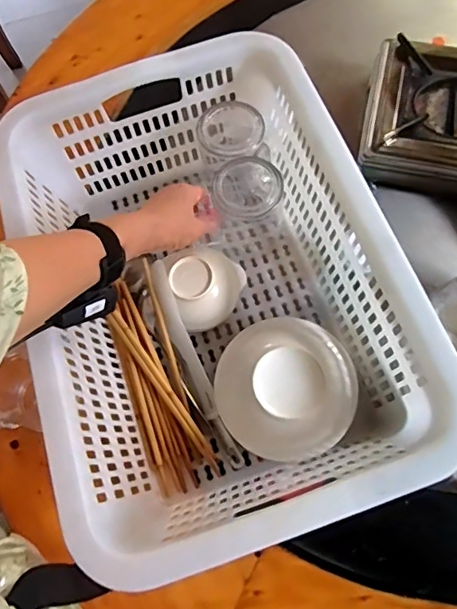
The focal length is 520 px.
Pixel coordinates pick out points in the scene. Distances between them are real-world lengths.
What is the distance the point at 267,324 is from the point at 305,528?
0.233 meters

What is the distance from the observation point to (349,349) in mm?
614

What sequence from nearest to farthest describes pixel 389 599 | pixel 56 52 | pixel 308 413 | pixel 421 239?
pixel 308 413, pixel 389 599, pixel 421 239, pixel 56 52

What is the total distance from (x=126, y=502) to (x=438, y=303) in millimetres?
385

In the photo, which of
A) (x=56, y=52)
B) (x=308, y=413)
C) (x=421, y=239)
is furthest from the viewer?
(x=56, y=52)

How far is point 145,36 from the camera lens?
2.897 feet

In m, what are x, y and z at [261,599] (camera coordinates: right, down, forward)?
(0.036, 0.324, 0.608)

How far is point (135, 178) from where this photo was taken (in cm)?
72.0

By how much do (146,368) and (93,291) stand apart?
185 millimetres

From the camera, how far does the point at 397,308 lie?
507mm

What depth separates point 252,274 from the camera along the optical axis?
0.680 m

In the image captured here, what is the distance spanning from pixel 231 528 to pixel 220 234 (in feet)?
1.219

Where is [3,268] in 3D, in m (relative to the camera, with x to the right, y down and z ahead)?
(-0.150, -0.024, 0.341)

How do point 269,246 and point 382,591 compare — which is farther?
point 269,246

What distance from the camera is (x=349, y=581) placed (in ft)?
1.983

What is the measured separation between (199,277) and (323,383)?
189 mm

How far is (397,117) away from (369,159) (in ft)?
0.212

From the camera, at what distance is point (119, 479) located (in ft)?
1.739

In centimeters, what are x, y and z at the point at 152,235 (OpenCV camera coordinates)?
(-7.4, -6.7, 49.8)

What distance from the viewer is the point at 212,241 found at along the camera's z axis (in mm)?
687

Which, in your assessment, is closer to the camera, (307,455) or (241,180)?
(307,455)

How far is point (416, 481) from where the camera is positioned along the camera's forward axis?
0.440 m

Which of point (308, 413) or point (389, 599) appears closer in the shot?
point (308, 413)
